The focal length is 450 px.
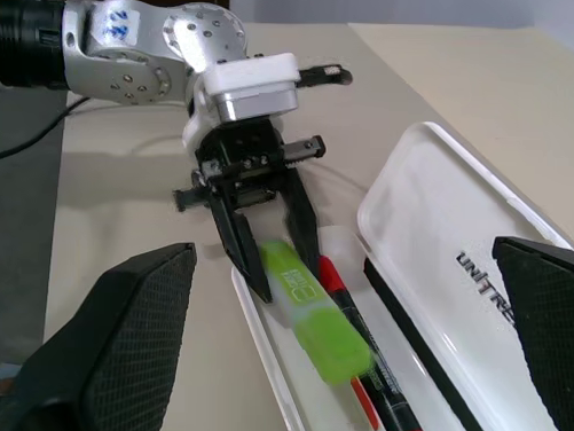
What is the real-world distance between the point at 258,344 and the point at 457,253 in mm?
123

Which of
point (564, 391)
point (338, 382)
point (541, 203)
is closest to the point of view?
point (564, 391)

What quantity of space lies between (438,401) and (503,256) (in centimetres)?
17.4

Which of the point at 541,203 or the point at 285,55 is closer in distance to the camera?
the point at 285,55

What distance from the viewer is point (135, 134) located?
1.270ft

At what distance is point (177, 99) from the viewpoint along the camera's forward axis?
0.293 meters

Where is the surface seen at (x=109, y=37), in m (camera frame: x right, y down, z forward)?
(-0.102, -0.102, 0.263)

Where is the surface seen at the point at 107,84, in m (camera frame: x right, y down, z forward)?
(-0.110, -0.080, 0.280)

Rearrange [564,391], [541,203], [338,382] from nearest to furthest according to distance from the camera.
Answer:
1. [564,391]
2. [338,382]
3. [541,203]

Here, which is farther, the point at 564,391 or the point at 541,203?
the point at 541,203

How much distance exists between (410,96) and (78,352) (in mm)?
494

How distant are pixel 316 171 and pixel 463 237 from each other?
0.153 meters

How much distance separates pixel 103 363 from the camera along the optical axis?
6.0 centimetres

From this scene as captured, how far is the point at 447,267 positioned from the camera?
262 millimetres

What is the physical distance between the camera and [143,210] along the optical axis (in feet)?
1.051

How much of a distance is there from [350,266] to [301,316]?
80mm

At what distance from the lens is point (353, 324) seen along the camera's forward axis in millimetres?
249

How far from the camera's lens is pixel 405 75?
54.7 cm

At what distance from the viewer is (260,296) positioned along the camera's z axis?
0.831 ft

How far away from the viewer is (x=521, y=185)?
40.4 cm

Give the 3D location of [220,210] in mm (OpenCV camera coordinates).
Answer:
(-39, -3, 267)

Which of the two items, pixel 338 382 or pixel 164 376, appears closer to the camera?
pixel 164 376

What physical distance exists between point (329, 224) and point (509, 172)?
20.5 centimetres
